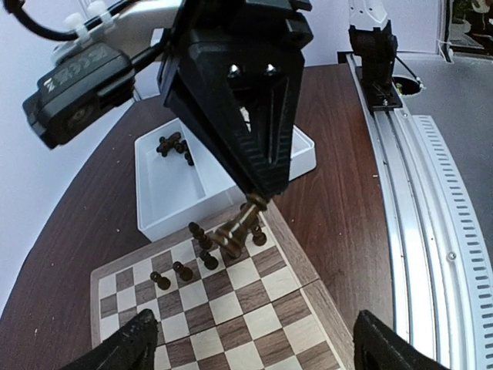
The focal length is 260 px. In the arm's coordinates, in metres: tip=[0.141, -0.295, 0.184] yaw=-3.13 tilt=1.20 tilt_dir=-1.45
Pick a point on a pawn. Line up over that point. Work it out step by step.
Pawn: at (183, 271)
Spot straight below the gripper: (301, 362)
Offset right in the picture ≈ -0.121 m
Offset up in the picture ≈ 0.099 m
Picture right, in the arm's axes = (cos(yaw), sin(yaw)) = (cos(-3.13), sin(-3.13)) = (-1.000, -0.012)
Picture up, in the arm's axes = (-sin(yaw), cos(yaw)) = (0.012, -1.000)
Move = offset right × picture right + offset up × picture up = -0.121 × (-1.000, -0.012) + 0.099 × (0.012, -1.000) = (0.122, -0.098) m
New position = tip + move = (0.141, -0.295) + (0.122, -0.098) = (0.263, -0.393) m
Distance to move = √(0.122² + (-0.098)²) = 0.156 m
Lined up before the move (within 0.02 m)? 0.156 ≥ 0.02, so no
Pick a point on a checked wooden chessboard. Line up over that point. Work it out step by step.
Checked wooden chessboard: at (259, 312)
Spot straight below the gripper: (301, 362)
Offset right in the picture ≈ -0.037 m
Offset up in the picture ≈ 0.052 m
Picture right, in the arm's axes = (cos(yaw), sin(yaw)) = (cos(-3.13), sin(-3.13)) = (-1.000, -0.012)
Picture up, in the arm's axes = (-sin(yaw), cos(yaw)) = (0.012, -1.000)
Move = offset right × picture right + offset up × picture up = -0.037 × (-1.000, -0.012) + 0.052 × (0.012, -1.000) = (0.038, -0.052) m
New position = tip + move = (0.141, -0.295) + (0.038, -0.052) = (0.179, -0.347) m
Distance to move = √(0.038² + (-0.052)²) = 0.064 m
Lined up before the move (within 0.02 m)? 0.064 ≥ 0.02, so no
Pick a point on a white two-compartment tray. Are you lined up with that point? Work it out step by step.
White two-compartment tray: at (179, 193)
Spot straight below the gripper: (301, 362)
Offset right in the picture ≈ -0.176 m
Offset up in the picture ≈ 0.259 m
Picture right, in the arm's axes = (cos(yaw), sin(yaw)) = (cos(-3.13), sin(-3.13)) = (-1.000, -0.012)
Picture up, in the arm's axes = (-sin(yaw), cos(yaw)) = (0.012, -1.000)
Move = offset right × picture right + offset up × picture up = -0.176 × (-1.000, -0.012) + 0.259 × (0.012, -1.000) = (0.179, -0.257) m
New position = tip + move = (0.141, -0.295) + (0.179, -0.257) = (0.320, -0.552) m
Distance to move = √(0.179² + (-0.257)²) = 0.313 m
Lined up (within 0.02 m)? 0.313 ≥ 0.02, so no
